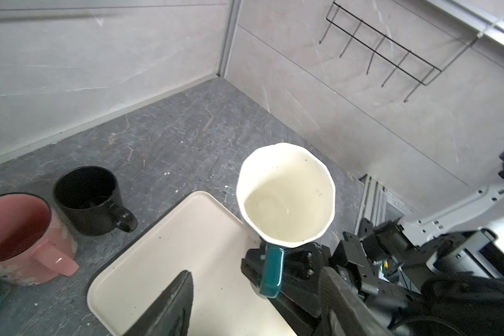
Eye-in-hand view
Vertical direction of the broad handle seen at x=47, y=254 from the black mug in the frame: down
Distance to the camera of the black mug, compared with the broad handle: farther.
